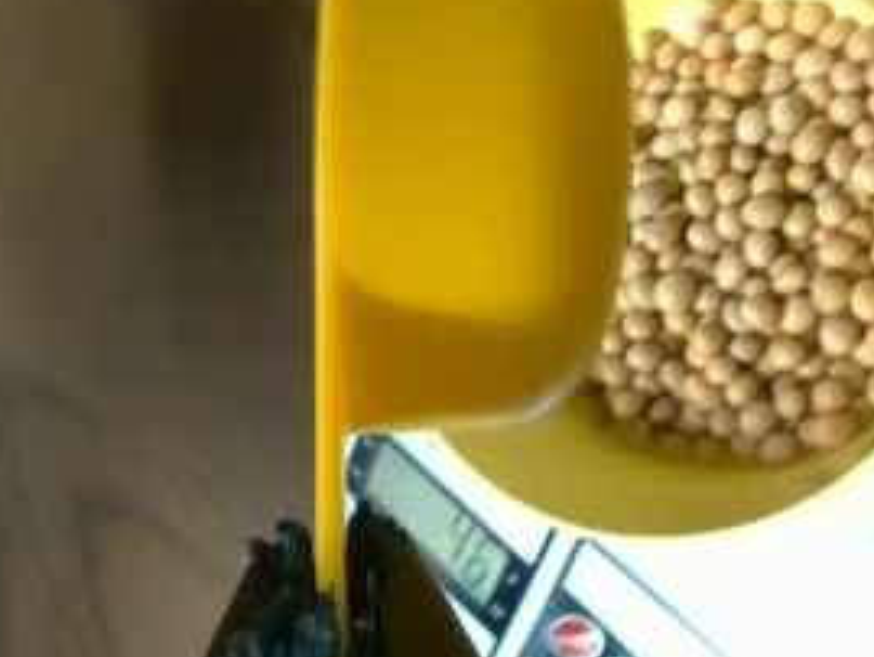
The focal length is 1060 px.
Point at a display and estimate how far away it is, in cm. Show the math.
Pixel: (456, 541)
Endpoints: (374, 457), (496, 584)
Span in pixels = sqrt((496 - 374)**2 + (584 - 457)**2) = 176 px
Physical span ~ 4.9 cm
Depth = focal length * physical span / span in pixels = 1060 * 4.9 / 176 = 29.5 cm
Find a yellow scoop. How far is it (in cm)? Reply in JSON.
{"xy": [469, 79], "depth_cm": 9.8}
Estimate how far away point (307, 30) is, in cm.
37.3
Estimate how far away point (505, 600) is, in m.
0.265
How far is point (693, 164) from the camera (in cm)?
21.0
